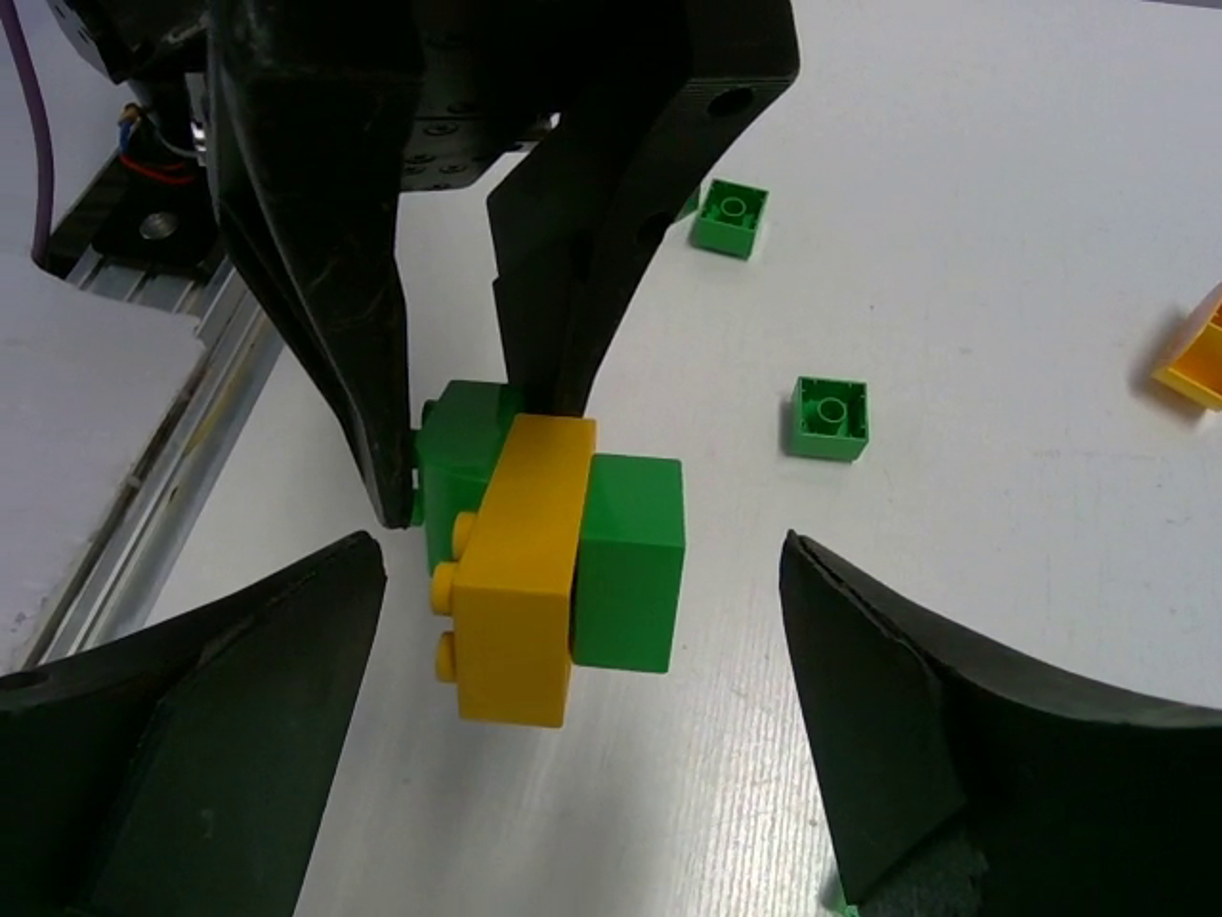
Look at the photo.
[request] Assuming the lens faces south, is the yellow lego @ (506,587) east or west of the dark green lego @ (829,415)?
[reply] east
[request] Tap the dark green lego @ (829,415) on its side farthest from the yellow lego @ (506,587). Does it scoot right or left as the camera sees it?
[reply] left
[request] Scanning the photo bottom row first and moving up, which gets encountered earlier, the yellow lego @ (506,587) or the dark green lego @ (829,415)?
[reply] the yellow lego
